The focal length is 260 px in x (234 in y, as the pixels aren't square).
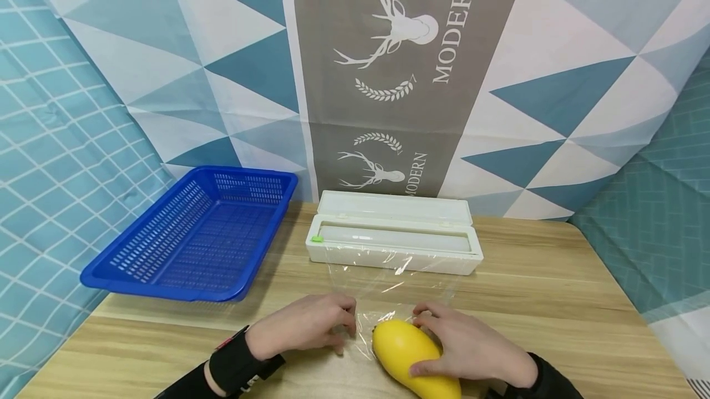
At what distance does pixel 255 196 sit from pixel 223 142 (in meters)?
0.160

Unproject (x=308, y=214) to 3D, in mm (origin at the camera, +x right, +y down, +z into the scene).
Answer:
(-135, 45, 664)

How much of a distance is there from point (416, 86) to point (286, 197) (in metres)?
0.349

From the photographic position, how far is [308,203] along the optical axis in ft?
2.284

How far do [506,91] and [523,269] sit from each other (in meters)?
0.400

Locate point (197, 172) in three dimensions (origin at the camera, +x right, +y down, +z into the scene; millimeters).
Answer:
(-392, -72, 619)

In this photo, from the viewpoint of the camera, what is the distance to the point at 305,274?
0.532 metres

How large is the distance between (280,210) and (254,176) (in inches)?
6.73

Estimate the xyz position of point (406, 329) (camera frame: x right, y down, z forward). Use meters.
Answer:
(0.072, 0.229, 0.407)

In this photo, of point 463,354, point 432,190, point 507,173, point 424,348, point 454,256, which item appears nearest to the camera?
point 463,354

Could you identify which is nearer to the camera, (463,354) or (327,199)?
(463,354)

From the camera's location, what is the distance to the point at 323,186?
0.646 m

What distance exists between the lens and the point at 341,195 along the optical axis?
1.927 ft

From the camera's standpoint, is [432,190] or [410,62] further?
[432,190]

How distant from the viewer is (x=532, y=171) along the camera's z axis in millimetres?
539

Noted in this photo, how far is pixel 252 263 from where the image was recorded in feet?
1.411

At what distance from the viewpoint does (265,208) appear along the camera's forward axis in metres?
0.658

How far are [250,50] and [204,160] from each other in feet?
1.044

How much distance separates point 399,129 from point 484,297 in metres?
0.397

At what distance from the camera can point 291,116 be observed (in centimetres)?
50.3

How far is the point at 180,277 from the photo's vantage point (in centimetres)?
51.1

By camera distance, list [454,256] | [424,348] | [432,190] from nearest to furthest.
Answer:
[424,348]
[454,256]
[432,190]
